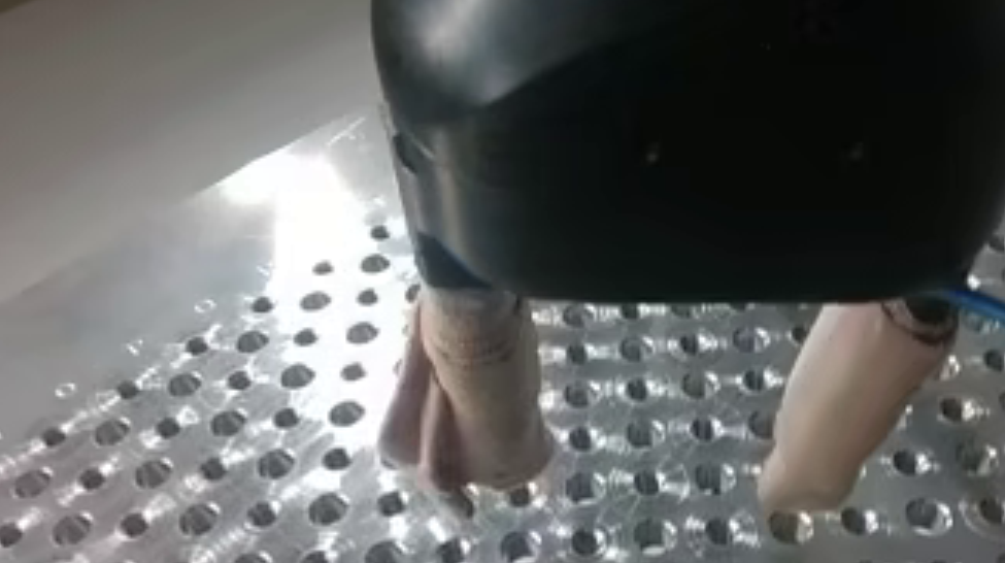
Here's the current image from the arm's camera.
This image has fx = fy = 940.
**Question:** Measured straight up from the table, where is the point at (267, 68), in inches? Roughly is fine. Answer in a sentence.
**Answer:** Its height is 0 in.

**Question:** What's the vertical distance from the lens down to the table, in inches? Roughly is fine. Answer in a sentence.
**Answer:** The camera is at 7 in.

